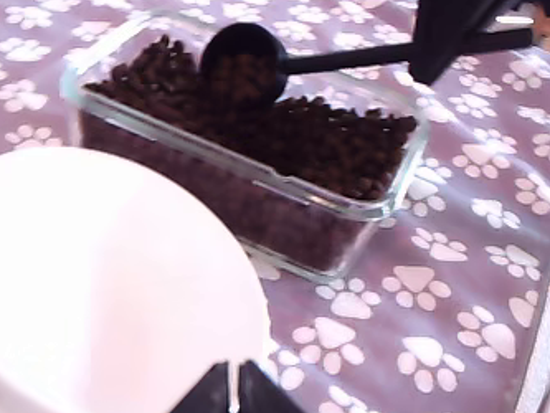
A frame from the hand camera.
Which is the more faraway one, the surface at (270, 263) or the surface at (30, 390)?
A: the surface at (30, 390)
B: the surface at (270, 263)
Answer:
B
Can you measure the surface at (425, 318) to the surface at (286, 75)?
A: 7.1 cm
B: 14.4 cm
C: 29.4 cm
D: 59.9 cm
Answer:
B
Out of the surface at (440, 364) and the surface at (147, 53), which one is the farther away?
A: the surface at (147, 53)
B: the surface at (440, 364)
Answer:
A
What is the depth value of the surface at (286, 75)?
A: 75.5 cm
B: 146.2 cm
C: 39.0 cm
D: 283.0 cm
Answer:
C
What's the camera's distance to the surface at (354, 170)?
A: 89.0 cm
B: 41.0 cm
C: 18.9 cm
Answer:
B
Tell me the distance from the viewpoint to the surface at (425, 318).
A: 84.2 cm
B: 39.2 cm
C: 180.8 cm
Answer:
B
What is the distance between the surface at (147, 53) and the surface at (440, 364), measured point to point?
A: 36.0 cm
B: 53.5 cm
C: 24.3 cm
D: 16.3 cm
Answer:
C
